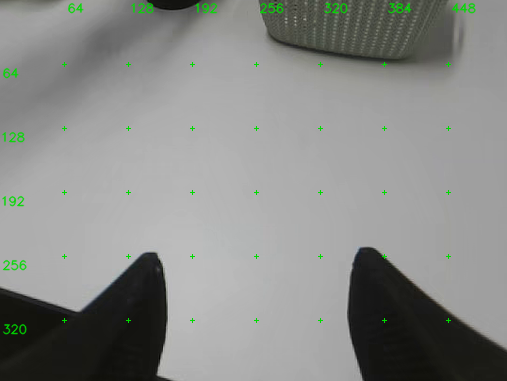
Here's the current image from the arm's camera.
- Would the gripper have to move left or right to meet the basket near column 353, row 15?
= right
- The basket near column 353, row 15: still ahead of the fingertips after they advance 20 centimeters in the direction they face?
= yes
